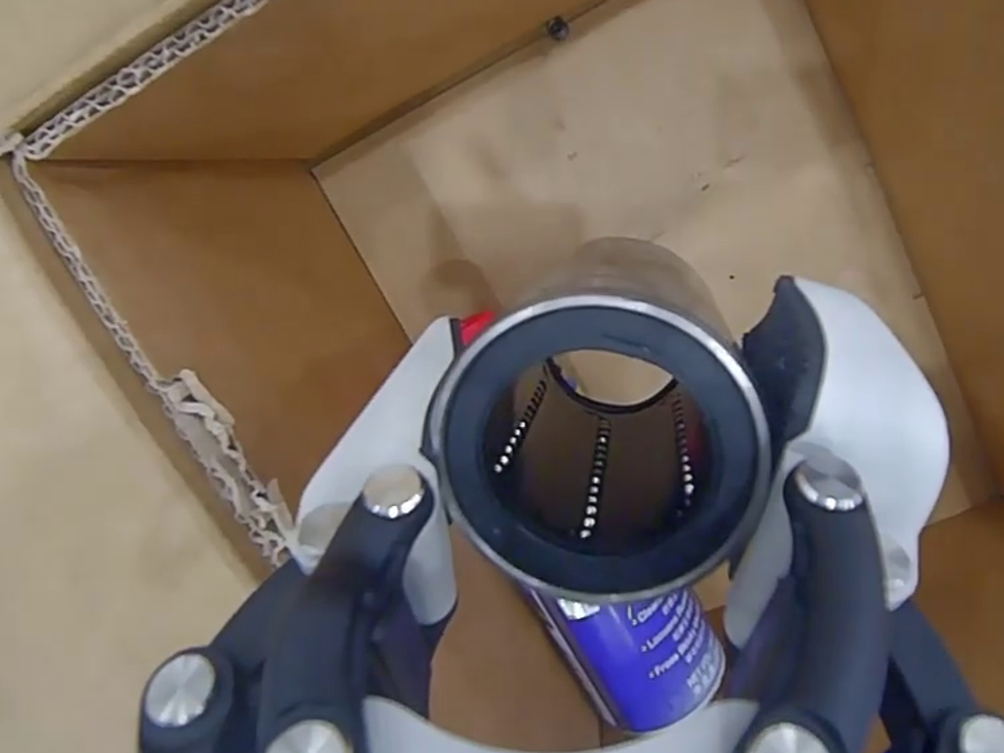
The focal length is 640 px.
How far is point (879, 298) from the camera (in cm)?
28.9
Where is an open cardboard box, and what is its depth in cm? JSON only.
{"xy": [946, 184], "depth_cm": 22.3}
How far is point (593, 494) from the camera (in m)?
0.114
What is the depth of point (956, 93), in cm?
18.9
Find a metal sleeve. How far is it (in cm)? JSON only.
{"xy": [603, 557], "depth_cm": 9.8}
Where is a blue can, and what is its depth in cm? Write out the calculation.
Pixel: (636, 653)
Edges: (571, 671), (693, 595)
Apparent size = √((693 − 571)² + (671 − 595)²) = 144 px
Actual size ≈ 6.3 cm
Distance from the camera = focal length × actual size / apparent size = 640 × 6.3 / 144 = 28.0 cm
